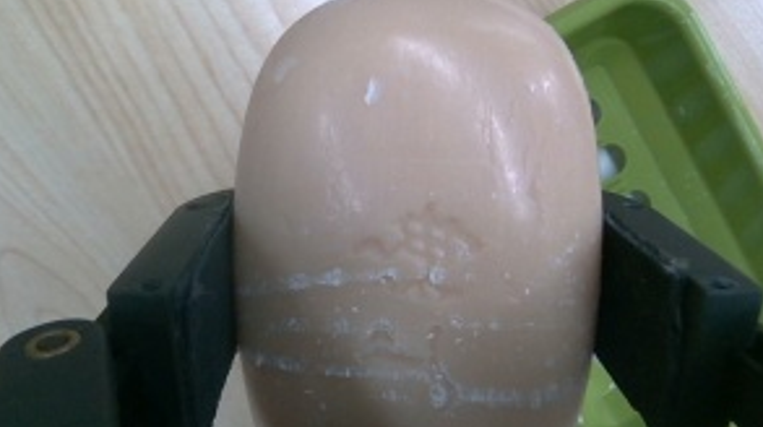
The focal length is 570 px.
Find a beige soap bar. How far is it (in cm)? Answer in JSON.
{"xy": [417, 180], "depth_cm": 7.5}
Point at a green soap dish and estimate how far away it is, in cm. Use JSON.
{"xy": [688, 162], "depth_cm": 18.3}
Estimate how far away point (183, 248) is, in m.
0.08
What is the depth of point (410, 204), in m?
0.08
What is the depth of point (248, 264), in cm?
8.5
